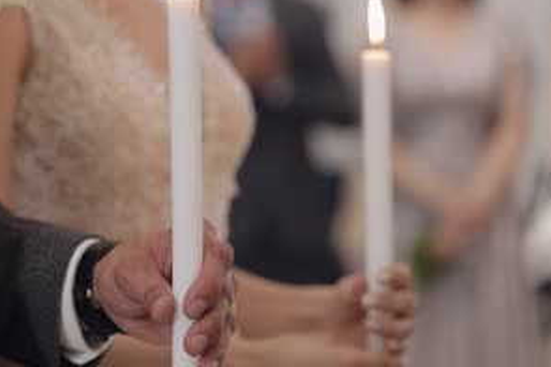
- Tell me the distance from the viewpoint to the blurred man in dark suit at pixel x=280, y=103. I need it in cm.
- It's roughly 452 cm from the lens.
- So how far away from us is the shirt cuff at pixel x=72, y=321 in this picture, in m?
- About 1.80 m.
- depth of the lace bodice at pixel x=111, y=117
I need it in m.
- Roughly 2.10 m.
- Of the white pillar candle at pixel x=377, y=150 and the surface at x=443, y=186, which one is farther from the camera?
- It would be the surface at x=443, y=186.
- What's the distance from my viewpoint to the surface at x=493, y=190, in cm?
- Close to 434 cm.
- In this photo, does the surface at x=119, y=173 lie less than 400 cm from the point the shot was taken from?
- yes
